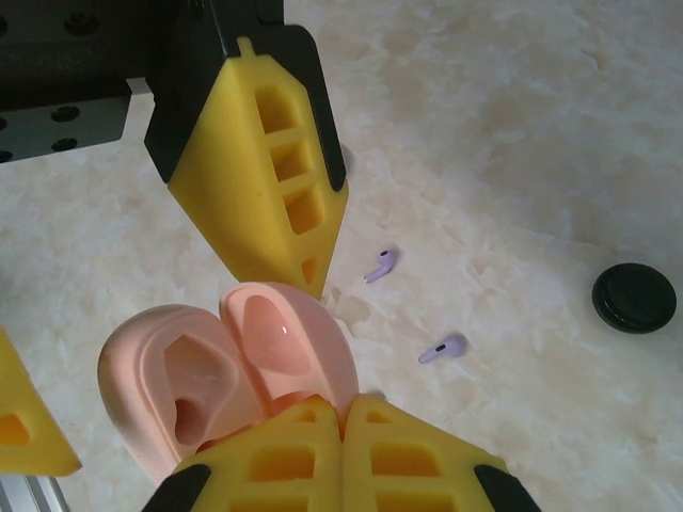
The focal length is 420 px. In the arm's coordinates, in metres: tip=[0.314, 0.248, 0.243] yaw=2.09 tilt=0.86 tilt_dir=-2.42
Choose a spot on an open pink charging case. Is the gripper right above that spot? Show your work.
Open pink charging case: pixel (192, 373)
Going straight down, the gripper lands at: (415, 425)
Offset right in the picture ≈ -0.028 m
Offset up in the picture ≈ 0.008 m
Picture right, in the arm's axes = (cos(yaw), sin(yaw)) = (cos(2.09), sin(2.09)) = (-0.496, 0.868)
Picture up, in the arm's axes = (-sin(yaw), cos(yaw)) = (-0.868, -0.496)
Move = offset right × picture right + offset up × picture up = -0.028 × (-0.496, 0.868) + 0.008 × (-0.868, -0.496) = (0.007, -0.028) m
Target = tip + move = (0.314, 0.248) + (0.007, -0.028) = (0.321, 0.220) m
Length of the move = √(0.007² + (-0.028)²) = 0.029 m
Lined up (within 0.02 m)? 0.029 ≥ 0.02, so no
